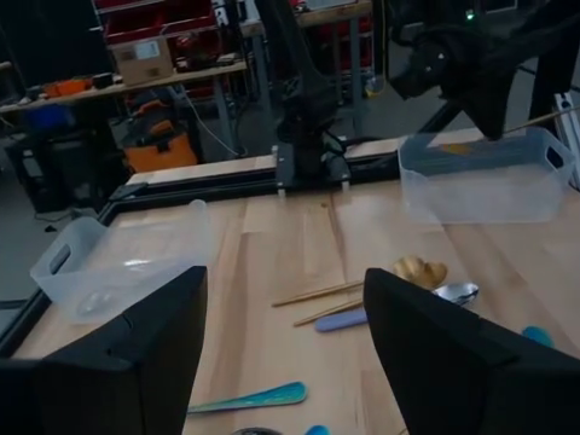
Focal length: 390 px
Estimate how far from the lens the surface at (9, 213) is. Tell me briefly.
Relative to the camera, the surface at (9, 213) sits at a depth of 2.970 metres.

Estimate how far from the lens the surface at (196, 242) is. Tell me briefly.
Relative to the camera, the surface at (196, 242) sits at a depth of 0.579 metres.

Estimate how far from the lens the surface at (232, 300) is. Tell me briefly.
Relative to the camera, the surface at (232, 300) sits at a depth of 0.461 metres.

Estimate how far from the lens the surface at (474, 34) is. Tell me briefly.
Relative to the camera, the surface at (474, 34) sits at a depth of 0.420 metres.

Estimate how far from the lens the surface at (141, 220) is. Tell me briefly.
Relative to the camera, the surface at (141, 220) sits at a depth of 0.663 metres.

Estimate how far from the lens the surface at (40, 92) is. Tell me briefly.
Relative to the camera, the surface at (40, 92) sits at a depth of 2.816 metres.

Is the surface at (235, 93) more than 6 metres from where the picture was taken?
no

